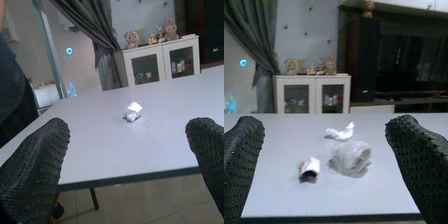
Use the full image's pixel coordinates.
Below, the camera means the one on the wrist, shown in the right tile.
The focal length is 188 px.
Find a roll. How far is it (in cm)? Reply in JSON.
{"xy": [309, 169], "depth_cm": 37.5}
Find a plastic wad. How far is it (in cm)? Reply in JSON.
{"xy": [350, 159], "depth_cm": 39.3}
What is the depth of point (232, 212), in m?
0.065
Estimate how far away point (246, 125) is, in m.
0.084
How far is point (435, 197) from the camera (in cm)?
6.7
